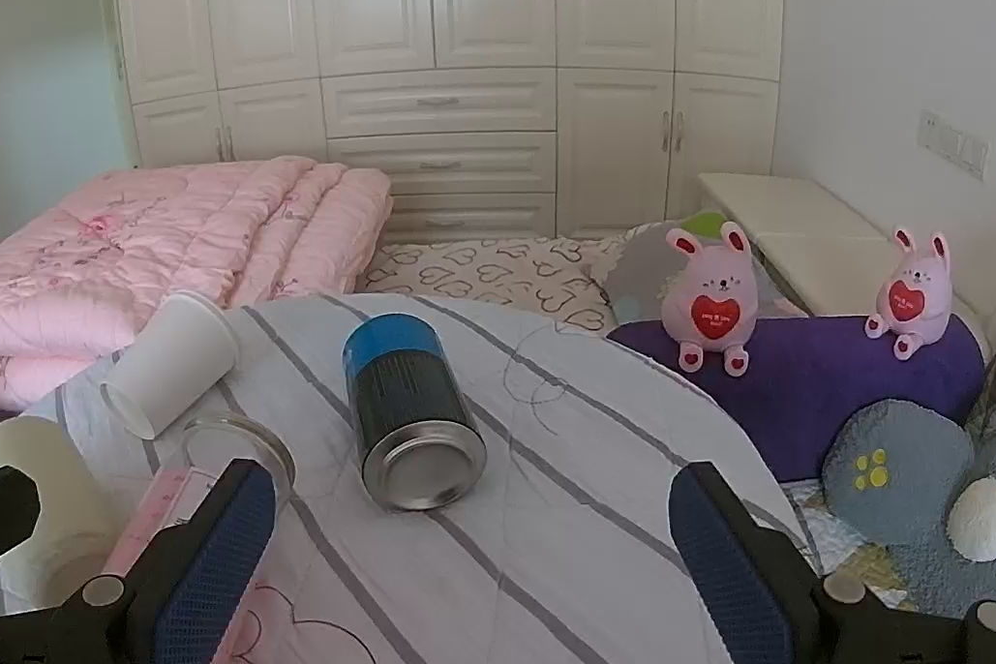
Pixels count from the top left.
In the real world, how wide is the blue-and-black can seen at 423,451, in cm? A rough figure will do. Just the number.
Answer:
6
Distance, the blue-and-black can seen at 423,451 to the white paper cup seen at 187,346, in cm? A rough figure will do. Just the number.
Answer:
19
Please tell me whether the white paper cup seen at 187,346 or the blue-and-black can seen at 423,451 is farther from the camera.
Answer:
white paper cup
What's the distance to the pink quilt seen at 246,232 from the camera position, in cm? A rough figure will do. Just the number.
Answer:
115
